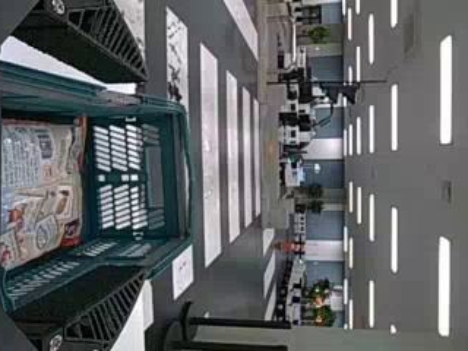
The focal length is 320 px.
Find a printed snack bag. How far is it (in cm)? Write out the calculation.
Pixel: (43, 146)
Opposite edges: (40, 254), (44, 123)
Span in pixels = √((44 − 40)² + (254 − 123)²) = 131 px
Real span ≈ 14.0 cm
Distance from the camera = focal length × real span ÷ span in pixels = 320 × 14.0 ÷ 131 = 34.2 cm
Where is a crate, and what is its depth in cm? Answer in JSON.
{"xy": [138, 171], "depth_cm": 46.5}
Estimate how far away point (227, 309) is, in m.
3.970
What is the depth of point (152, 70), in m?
2.164
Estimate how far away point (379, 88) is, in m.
7.453
